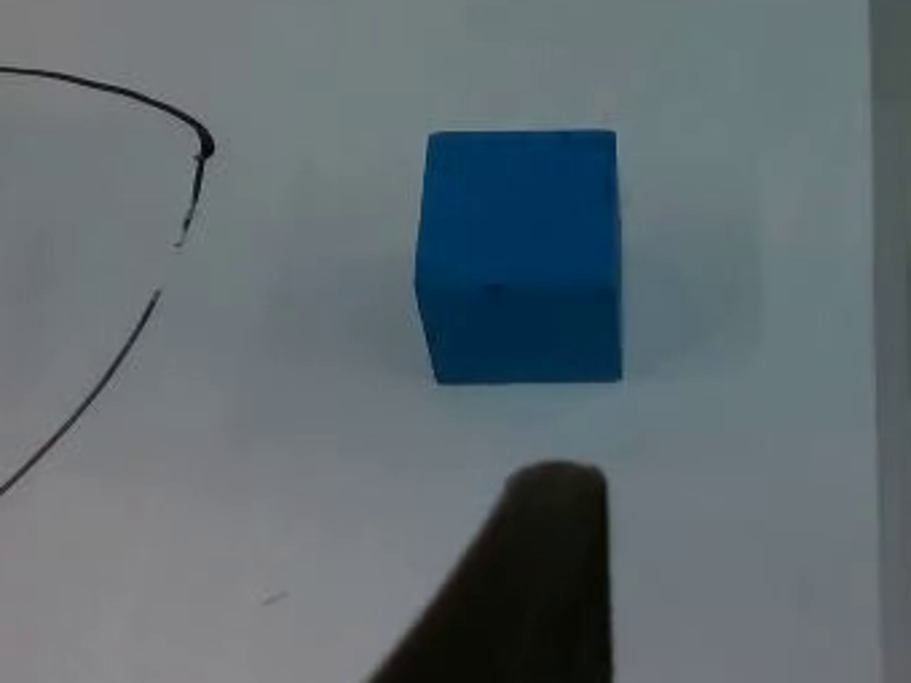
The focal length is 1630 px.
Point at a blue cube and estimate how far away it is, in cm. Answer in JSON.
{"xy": [515, 277], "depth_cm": 39.0}
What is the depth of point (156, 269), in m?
0.46
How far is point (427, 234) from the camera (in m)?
0.40
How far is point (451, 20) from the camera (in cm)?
51.7
